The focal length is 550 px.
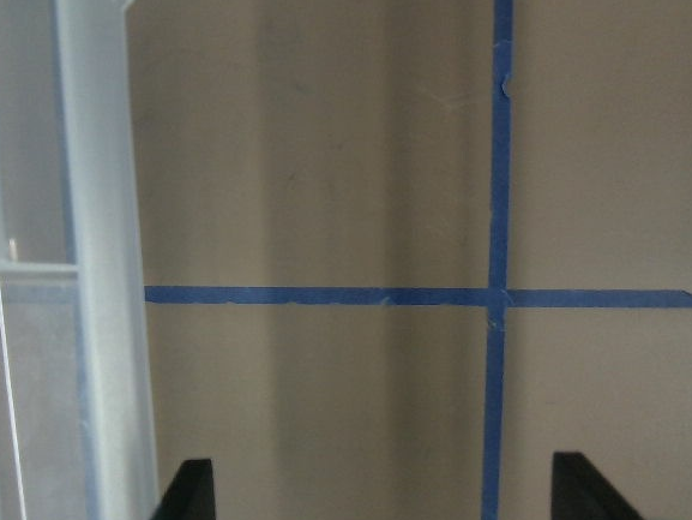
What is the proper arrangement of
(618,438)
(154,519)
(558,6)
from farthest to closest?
(618,438) → (558,6) → (154,519)

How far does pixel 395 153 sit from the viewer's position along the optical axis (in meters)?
0.304

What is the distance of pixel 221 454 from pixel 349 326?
11.1 centimetres

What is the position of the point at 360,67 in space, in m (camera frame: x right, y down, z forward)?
(0.008, -0.104, 0.300)

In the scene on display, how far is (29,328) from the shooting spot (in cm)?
32.5

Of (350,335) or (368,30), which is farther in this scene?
(350,335)

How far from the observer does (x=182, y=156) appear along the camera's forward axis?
1.016 feet

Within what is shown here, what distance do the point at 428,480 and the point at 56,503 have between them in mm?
229

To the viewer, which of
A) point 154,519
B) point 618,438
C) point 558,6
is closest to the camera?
point 154,519

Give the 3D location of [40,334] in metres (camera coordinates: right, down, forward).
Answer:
(-0.181, 0.044, 0.326)

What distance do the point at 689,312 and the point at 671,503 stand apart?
0.114 metres

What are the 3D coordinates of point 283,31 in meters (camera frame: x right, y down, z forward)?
(-0.034, -0.123, 0.299)

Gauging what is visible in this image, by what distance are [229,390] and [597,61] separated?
27.3 cm

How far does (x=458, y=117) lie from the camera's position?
0.985 ft

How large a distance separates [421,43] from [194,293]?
187 millimetres

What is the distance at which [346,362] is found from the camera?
0.321 meters

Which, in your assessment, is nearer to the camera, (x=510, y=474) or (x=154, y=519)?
(x=154, y=519)

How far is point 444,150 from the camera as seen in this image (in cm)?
30.3

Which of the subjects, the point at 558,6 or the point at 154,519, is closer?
the point at 154,519

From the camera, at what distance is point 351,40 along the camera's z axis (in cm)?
29.8

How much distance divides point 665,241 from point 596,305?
0.050 meters

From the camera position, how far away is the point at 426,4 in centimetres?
29.4

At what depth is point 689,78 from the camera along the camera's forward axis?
29.2 cm
